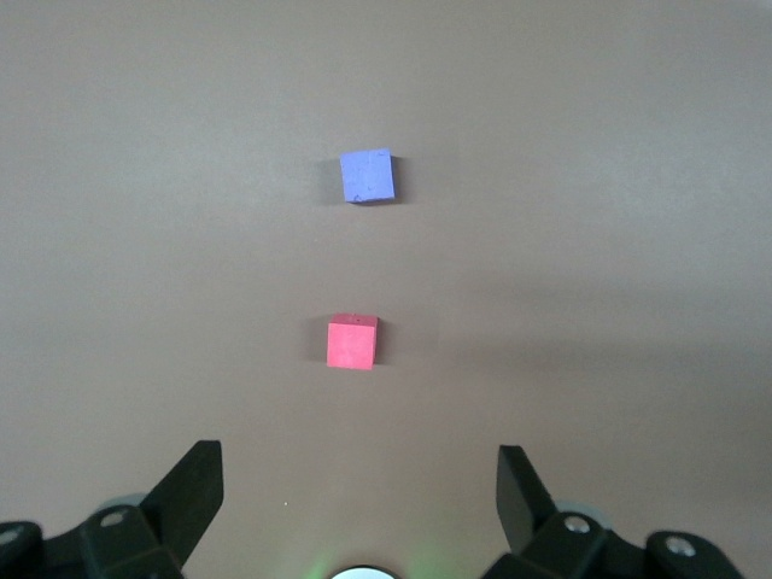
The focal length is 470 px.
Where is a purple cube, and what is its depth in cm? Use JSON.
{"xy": [368, 181], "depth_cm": 57.8}
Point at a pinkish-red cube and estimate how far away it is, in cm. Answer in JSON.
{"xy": [352, 332], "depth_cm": 60.9}
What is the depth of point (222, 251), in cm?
65.5
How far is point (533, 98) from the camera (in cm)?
61.0
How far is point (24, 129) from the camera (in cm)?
63.7
